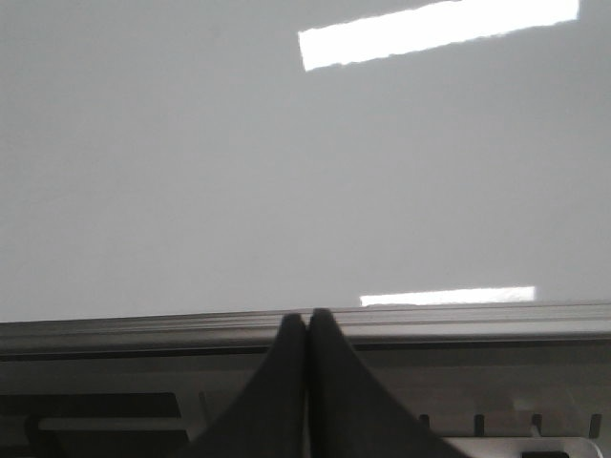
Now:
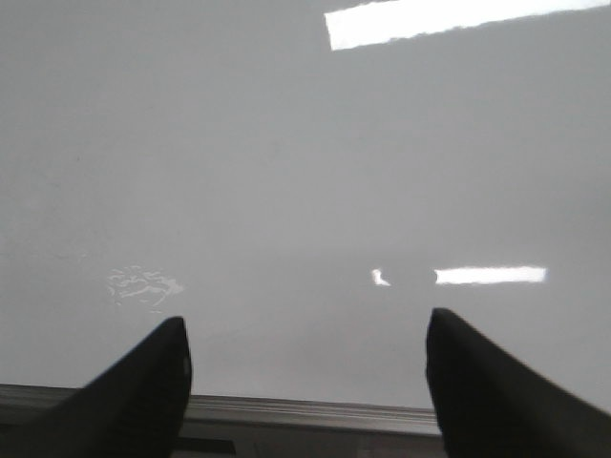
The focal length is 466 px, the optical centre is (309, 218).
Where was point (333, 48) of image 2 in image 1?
out of view
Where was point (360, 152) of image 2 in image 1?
[310, 25]
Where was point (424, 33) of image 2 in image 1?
out of view
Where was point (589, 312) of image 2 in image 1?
[581, 174]
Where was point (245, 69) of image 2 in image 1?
out of view
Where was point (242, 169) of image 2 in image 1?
[176, 56]
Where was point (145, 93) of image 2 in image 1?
out of view
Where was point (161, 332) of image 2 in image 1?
on the gripper
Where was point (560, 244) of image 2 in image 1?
[541, 102]
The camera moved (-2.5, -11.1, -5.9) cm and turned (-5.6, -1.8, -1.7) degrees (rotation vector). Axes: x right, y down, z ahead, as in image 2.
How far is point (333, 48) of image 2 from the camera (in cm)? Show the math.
In image 1: out of view, so can't triangulate
Depth ≈ 37.5 cm
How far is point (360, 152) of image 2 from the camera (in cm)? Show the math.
In image 1: (310, 25)
Lens distortion: small
Without the rotation = (310, 25) rotated by (5.6, 1.8, 1.7) degrees = (332, -31)
Shift in y = -31 - 152 = -183 px
Pixels from centre = -31 - 218 = -249 px
Depth = (focal length * move down - pixels from centre * move ahead) / shift = (466 * (-11.1) - (-249) * (-5.9)) / (-183) = (-5172.6 - 1469.1) / (-183) = -6641.7 / (-183) = 36.3 cm
